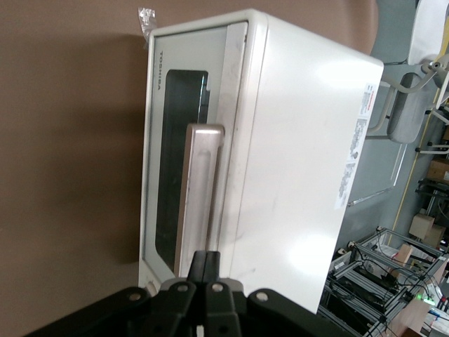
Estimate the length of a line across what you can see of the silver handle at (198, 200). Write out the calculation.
Actual size ≈ 2.5 cm
Edge pixels: (180, 198), (211, 202)
Size in pixels = √((211 − 180)² + (202 − 198)²) = 31 px
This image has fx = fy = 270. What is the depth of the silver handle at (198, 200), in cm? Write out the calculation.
Distance = focal length × actual size ÷ size in pixels = 270 × 2.5 ÷ 31 = 21.8 cm
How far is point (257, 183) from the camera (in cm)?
22.5
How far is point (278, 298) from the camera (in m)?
0.100
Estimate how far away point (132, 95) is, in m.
0.350
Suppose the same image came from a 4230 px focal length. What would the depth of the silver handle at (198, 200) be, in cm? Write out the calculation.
Distance = focal length × actual size ÷ size in pixels = 4230 × 2.5 ÷ 31 = 341.1 cm
